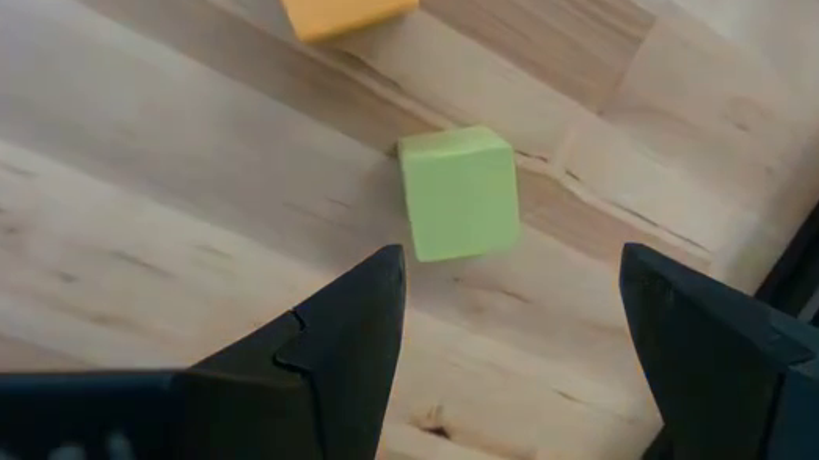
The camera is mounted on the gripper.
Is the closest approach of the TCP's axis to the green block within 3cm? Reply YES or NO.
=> YES
